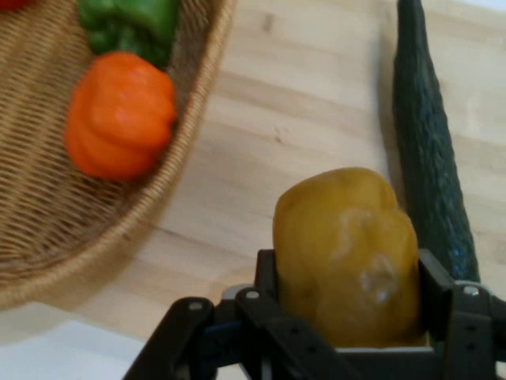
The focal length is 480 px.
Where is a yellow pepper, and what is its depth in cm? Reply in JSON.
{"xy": [346, 248], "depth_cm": 15.2}
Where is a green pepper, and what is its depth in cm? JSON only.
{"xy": [137, 27], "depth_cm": 33.3}
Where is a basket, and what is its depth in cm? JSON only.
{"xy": [64, 218], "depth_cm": 33.1}
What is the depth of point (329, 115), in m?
0.38
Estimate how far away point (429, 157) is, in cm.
32.6
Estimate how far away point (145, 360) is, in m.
0.11
